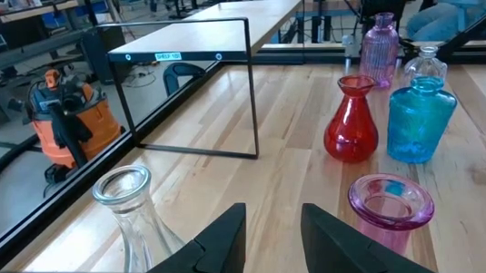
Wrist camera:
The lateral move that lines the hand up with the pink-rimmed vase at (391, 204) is 2.0 inches to the right.
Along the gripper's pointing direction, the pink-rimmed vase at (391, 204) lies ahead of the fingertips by 0.8 inches.
